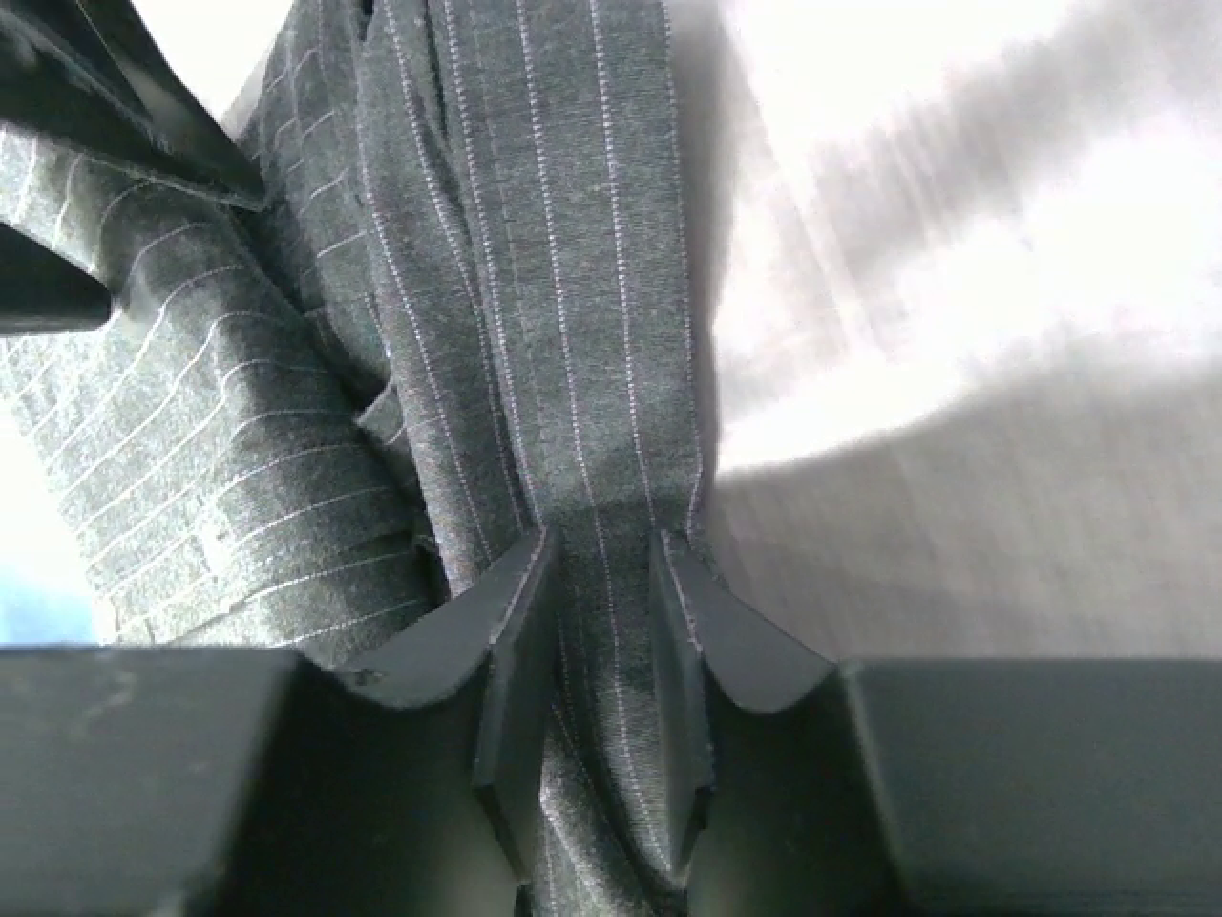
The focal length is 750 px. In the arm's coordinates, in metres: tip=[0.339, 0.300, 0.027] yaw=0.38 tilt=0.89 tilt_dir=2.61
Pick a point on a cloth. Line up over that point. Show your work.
Cloth: at (409, 363)
Going straight down, the gripper lands at: (599, 547)
Error right in the picture ≈ -0.025 m
Error up in the picture ≈ 0.036 m
Picture right, in the arm's axes = (cos(yaw), sin(yaw)) = (cos(0.38), sin(0.38)) = (0.929, 0.371)
Picture up, in the arm's axes = (-sin(yaw), cos(yaw)) = (-0.371, 0.929)
Move = error right * picture right + error up * picture up = -0.025 * (0.929, 0.371) + 0.036 * (-0.371, 0.929) = (-0.037, 0.024) m
New position = tip + move = (0.339, 0.300) + (-0.037, 0.024) = (0.302, 0.324) m
Length of the move = sqrt((-0.037)^2 + 0.024^2) = 0.044 m
Lined up before the move (within 0.02 m)? 0.044 >= 0.02, so no
